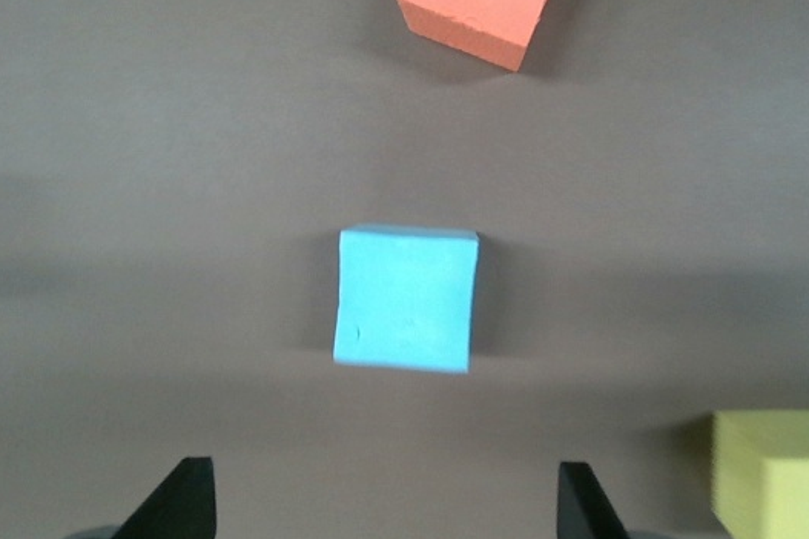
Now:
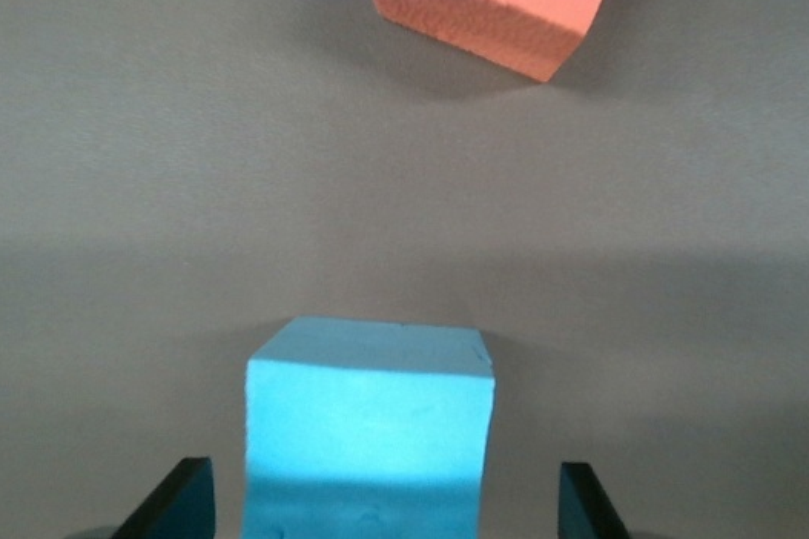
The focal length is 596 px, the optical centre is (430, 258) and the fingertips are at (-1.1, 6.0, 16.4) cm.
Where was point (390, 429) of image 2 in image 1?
[419, 271]
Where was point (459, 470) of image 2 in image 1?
[458, 296]
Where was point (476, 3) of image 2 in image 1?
[466, 30]
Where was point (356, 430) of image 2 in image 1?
[401, 272]
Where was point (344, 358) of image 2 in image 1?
[394, 232]
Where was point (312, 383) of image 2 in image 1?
[376, 244]
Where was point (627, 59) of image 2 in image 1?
[569, 55]
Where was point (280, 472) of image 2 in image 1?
[358, 297]
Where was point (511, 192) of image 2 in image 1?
[495, 143]
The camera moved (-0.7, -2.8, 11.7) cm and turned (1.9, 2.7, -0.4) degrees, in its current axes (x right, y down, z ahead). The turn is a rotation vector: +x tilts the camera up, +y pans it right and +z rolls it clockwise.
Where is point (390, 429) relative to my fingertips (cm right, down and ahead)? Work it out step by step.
Match in image 1: (419, 271)
Lens distortion: small
Corrected for the turn = (419, 271) rotated by (-1.9, -2.7, 0.4) degrees = (391, 291)
Parallax in y = 291 - 429 = -138 px
Pixels from centre = 291 - 258 = 33 px
Depth = (focal length * move down - pixels from centre * move ahead) / parallax = (596 * (-2.8) - 33 * 11.7) / (-138) = (-1668.8 - 386.1) / (-138) = -2054.9 / (-138) = 14.9 cm
Right of the camera = (x - centre x) * depth / focal length = (390 - 430) * 14.9 / 596 = -1.0 cm
Down from the camera = (y - centre y) * depth / focal length = (429 - 258) * 14.9 / 596 = 4.3 cm
Offset = (right, down, depth) - fingertips = (-1.0, 4.3, 14.9) - (-1.1, 6.0, 16.4) = (0.1, -1.7, -1.5) cm
Would closing now pinch that exact spot? no
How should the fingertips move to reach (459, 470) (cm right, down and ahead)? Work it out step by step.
Match in image 1: (458, 296)
Lens distortion: small
Corrected for the turn = (458, 296) rotated by (-1.9, -2.7, 0.4) degrees = (430, 316)
Parallax in y = 316 - 470 = -154 px
Pixels from centre = 316 - 258 = 58 px
Depth = (focal length * move down - pixels from centre * move ahead) / parallax = (596 * (-2.8) - 58 * 11.7) / (-154) = (-1668.8 - 678.6) / (-154) = -2347.4 / (-154) = 15.2 cm
Right of the camera = (x - centre x) * depth / focal length = (459 - 430) * 15.2 / 596 = 0.7 cm
Down from the camera = (y - centre y) * depth / focal length = (470 - 258) * 15.2 / 596 = 5.4 cm
Offset = (right, down, depth) - fingertips = (0.7, 5.4, 15.2) - (-1.1, 6.0, 16.4) = (1.8, -0.6, -1.2) cm
Would closing now pinch that exact spot? yes
